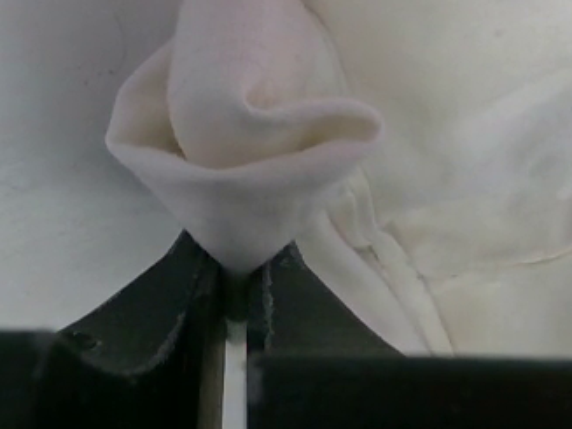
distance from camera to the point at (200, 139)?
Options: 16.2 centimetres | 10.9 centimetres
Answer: 10.9 centimetres
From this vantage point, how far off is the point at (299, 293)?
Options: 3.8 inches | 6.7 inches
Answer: 3.8 inches
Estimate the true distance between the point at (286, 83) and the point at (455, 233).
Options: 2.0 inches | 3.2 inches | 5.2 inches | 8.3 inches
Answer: 3.2 inches
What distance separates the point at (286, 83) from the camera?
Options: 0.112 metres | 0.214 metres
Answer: 0.112 metres
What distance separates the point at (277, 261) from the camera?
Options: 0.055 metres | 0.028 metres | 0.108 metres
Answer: 0.108 metres
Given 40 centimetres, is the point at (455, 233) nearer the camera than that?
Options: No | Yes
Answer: Yes
